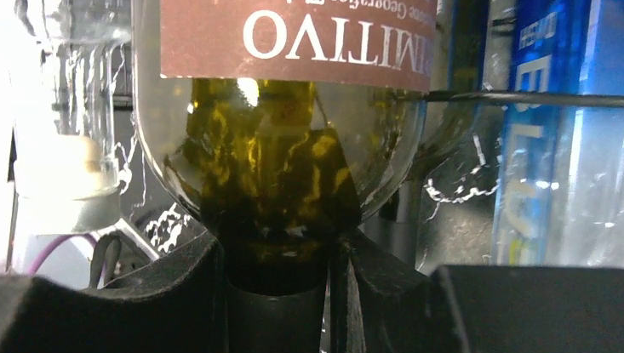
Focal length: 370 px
How far from the camera would you say point (442, 146) is?
[1] 7 inches [2] 12 inches [3] 22 inches
1
How far from the camera would you say point (213, 199) is?
[1] 5 inches [2] 3 inches
2
How far from the camera would you say point (609, 148) is?
[1] 7 inches [2] 5 inches [3] 18 inches [4] 11 inches
1
How far from the camera would you say point (2, 42) is?
[1] 5 inches [2] 3 inches
1
How far from the camera would you say point (439, 118) is?
[1] 6 inches [2] 4 inches [3] 2 inches
1
How far from the camera would you say point (63, 225) is?
[1] 5 inches [2] 3 inches
1
Measure point (2, 42) to point (505, 340), straight line.
[1] 13 inches [2] 6 inches
2
How far off is point (439, 118) from point (63, 225)?
[1] 2 inches [2] 10 inches [3] 4 inches [4] 6 inches
4
